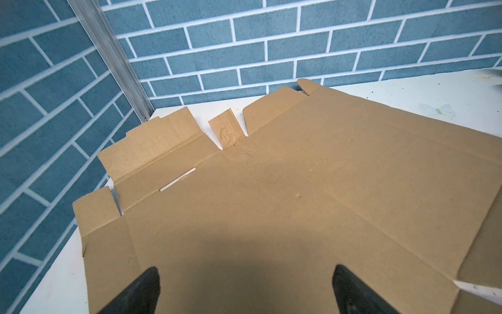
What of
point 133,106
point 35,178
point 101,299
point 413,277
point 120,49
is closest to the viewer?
point 413,277

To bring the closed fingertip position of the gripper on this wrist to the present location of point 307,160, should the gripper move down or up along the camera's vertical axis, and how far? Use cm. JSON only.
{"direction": "up", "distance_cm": 6.4}

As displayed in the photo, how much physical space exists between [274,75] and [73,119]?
39.0cm

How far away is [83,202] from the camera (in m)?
0.231

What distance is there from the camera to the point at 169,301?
16.1 centimetres

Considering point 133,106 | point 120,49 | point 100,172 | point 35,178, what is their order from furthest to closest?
point 133,106, point 120,49, point 100,172, point 35,178

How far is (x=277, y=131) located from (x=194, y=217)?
184mm

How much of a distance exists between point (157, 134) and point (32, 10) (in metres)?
0.228

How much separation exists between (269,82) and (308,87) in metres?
0.093

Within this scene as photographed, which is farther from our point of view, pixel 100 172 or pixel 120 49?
pixel 120 49

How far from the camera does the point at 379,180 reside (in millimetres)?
210

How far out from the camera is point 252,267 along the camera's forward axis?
17.0 centimetres

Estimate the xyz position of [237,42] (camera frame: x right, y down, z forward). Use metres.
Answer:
(-0.014, -0.246, 0.359)

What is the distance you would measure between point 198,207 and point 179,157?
0.354 feet

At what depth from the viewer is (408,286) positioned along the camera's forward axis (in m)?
0.144

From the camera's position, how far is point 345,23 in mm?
329

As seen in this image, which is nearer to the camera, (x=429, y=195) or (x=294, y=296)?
(x=294, y=296)

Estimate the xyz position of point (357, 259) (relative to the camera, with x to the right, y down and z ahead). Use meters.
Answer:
(0.105, 0.075, 0.161)

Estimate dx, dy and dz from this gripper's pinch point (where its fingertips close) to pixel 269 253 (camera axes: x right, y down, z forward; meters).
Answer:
(0.026, 0.026, 0.081)

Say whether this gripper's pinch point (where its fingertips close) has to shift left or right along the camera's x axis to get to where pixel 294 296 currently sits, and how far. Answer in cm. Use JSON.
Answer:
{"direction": "right", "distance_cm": 4.4}

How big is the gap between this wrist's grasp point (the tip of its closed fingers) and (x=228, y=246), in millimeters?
96

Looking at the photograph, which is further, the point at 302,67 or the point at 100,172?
the point at 302,67

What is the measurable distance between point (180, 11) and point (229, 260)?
0.406m

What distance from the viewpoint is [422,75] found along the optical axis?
35.0 cm

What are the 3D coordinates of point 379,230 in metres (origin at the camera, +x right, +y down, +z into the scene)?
(0.135, 0.055, 0.175)

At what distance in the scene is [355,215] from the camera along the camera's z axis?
0.615 feet

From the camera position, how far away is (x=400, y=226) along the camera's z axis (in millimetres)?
175
